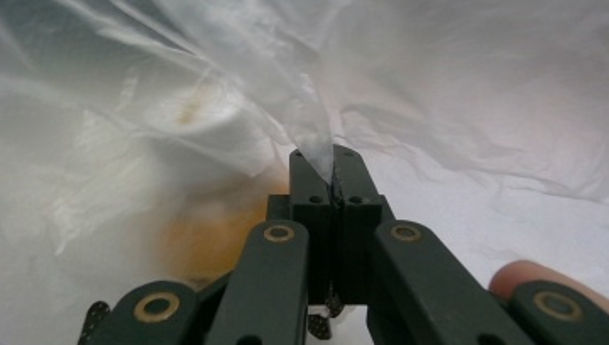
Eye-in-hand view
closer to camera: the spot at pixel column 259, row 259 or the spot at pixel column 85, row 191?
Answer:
the spot at pixel column 259, row 259
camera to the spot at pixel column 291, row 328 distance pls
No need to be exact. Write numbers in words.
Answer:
fifty-five millimetres
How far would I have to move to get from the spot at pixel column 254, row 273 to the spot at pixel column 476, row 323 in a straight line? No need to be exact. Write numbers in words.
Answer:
thirty-six millimetres
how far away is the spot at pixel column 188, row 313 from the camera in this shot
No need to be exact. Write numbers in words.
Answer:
fifty-eight millimetres
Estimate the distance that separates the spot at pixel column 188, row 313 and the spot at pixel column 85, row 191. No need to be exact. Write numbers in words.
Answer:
one hundred forty-four millimetres
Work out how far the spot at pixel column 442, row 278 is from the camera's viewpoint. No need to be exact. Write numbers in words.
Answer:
sixty-four millimetres
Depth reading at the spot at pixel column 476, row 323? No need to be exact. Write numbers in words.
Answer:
fifty-four millimetres
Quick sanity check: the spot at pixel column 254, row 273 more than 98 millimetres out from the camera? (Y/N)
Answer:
N
